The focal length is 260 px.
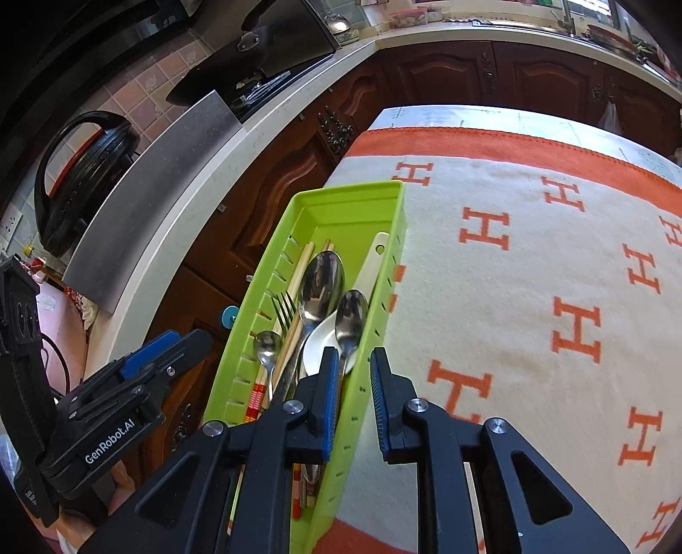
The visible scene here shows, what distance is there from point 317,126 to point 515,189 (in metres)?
0.399

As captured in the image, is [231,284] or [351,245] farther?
[231,284]

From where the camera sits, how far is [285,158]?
0.402m

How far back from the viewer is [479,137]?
273mm

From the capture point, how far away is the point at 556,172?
20.7cm

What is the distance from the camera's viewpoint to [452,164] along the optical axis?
265 mm

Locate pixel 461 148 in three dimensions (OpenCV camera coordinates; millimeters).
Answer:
(137, -179, 273)

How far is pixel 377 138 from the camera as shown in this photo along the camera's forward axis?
0.344m

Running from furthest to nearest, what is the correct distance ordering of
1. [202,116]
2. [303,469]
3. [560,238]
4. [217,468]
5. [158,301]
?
[202,116] → [158,301] → [560,238] → [303,469] → [217,468]

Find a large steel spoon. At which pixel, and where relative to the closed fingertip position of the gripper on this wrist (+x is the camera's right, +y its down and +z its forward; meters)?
[322,284], offset (-0.024, -0.042, 0.074)

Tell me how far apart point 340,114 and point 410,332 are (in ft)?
1.765

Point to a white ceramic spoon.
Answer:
[375,264]

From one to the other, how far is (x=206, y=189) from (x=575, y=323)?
1.321 feet

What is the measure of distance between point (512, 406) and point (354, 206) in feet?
0.723

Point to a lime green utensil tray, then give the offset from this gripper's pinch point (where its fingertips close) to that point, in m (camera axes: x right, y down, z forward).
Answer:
(354, 200), offset (0.001, -0.124, 0.113)

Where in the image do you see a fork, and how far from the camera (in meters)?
[284, 308], 0.237 meters

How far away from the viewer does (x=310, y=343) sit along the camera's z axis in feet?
0.637

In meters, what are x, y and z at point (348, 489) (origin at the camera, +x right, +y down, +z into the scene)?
(-0.003, 0.144, 0.151)

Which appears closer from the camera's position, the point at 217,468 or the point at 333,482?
the point at 217,468

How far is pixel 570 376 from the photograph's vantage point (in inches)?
5.12

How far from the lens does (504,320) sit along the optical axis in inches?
6.70
